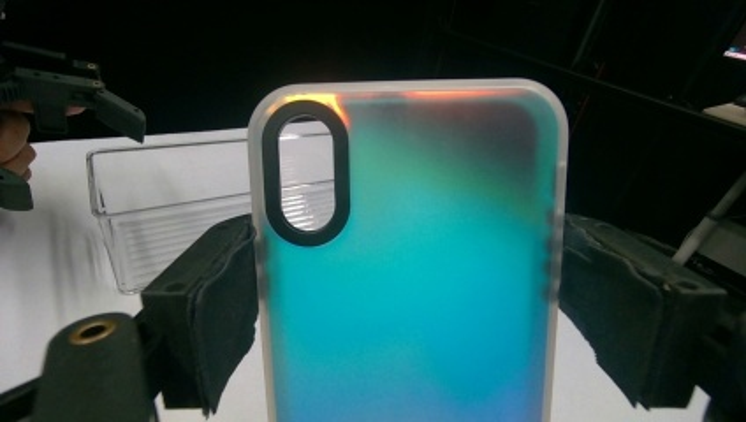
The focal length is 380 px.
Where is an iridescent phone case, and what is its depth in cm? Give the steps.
Position in the image: (407, 301)
Endpoints: (257, 250), (558, 250)
Size in the image = 558 − 257 = 301 px
Actual size ≈ 6.3 cm
Distance from the camera = focal length × actual size ÷ size in the image = 380 × 6.3 ÷ 301 = 8.0 cm
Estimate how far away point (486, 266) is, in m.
0.080
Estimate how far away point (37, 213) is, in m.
0.332
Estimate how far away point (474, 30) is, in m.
1.352
